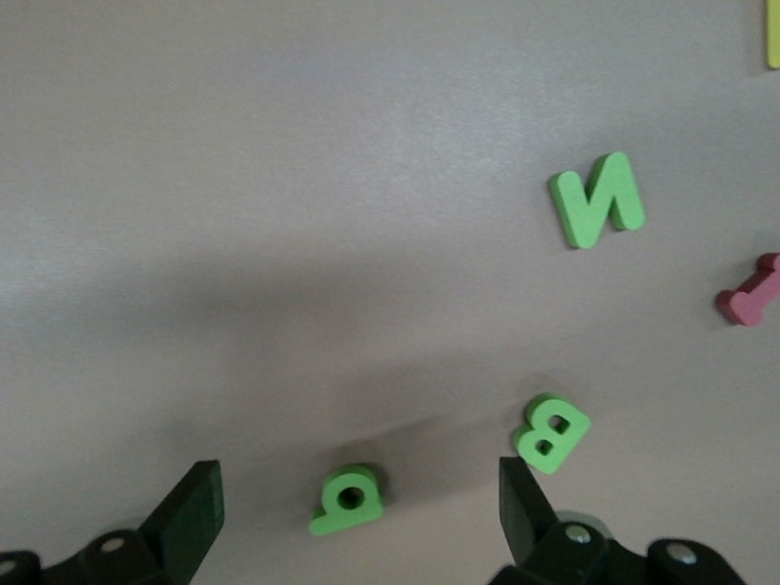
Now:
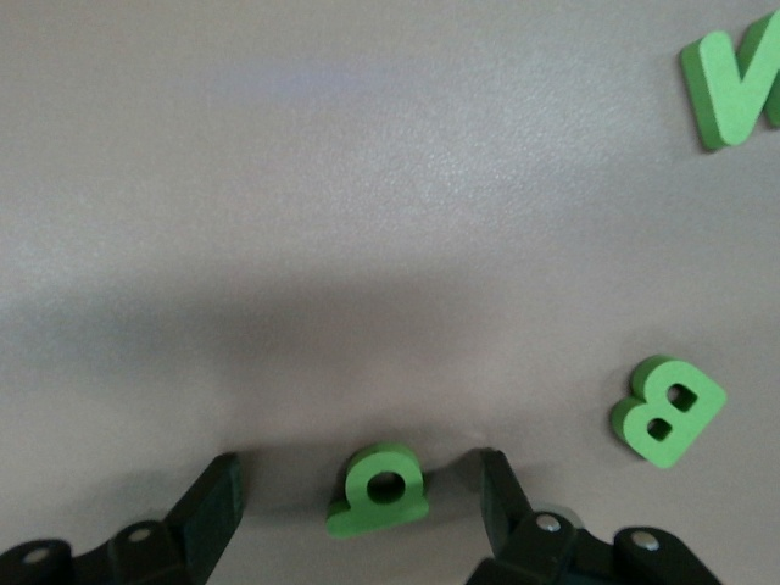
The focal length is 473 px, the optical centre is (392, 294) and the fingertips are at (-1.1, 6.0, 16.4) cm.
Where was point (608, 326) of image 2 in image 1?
[507, 374]
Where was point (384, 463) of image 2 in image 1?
[349, 481]
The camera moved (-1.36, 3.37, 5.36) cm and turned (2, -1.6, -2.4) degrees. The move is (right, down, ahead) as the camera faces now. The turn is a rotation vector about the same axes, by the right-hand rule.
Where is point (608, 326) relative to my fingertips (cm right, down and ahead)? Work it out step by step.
Same point in image 1: (507, 374)
Lens distortion: small
Corrected for the turn = (507, 374) rotated by (-2, 1.6, 2.4) degrees = (518, 397)
Shift in x = 518 − 608 = -90 px
Pixels from centre = 518 − 392 = 126 px
Depth = (focal length × move right − pixels from centre × move ahead) ÷ shift = (473 × (-1.36) − 126 × 5.36) ÷ (-90) = (-643.28 − 675.36) ÷ (-90) = -1318.64 ÷ (-90) = 14.7 cm
Right of the camera = (x − centre x) × depth ÷ focal length = (608 − 392) × 14.7 ÷ 473 = 6.7 cm
Down from the camera = (y − centre y) × depth ÷ focal length = (326 − 294) × 14.7 ÷ 473 = 1.0 cm
From the fingertips = (right, down, depth) − fingertips = (6.7, 1.0, 14.7) − (-1.1, 6.0, 16.4) = (7.8, -5.0, -1.7) cm
If I closed now, would that point be between the fingertips? no
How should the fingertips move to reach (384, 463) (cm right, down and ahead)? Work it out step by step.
Same point in image 1: (349, 481)
Lens distortion: small
Corrected for the turn = (349, 481) rotated by (-2, 1.6, 2.4) degrees = (354, 498)
Shift in y = 498 − 463 = 35 px
Pixels from centre = 498 − 294 = 204 px
Depth = (focal length × move down − pixels from centre × move ahead) ÷ shift = (473 × 3.37 − 204 × 5.36) ÷ 35 = (1594.01 − 1093.44) ÷ 35 = 500.57 ÷ 35 = 14.3 cm
Right of the camera = (x − centre x) × depth ÷ focal length = (384 − 392) × 14.3 ÷ 473 = -0.2 cm
Down from the camera = (y − centre y) × depth ÷ focal length = (463 − 294) × 14.3 ÷ 473 = 5.1 cm
From the fingertips = (right, down, depth) − fingertips = (-0.2, 5.1, 14.3) − (-1.1, 6.0, 16.4) = (0.9, -0.9, -2.1) cm
If I closed now, would that point be between the fingertips? maybe
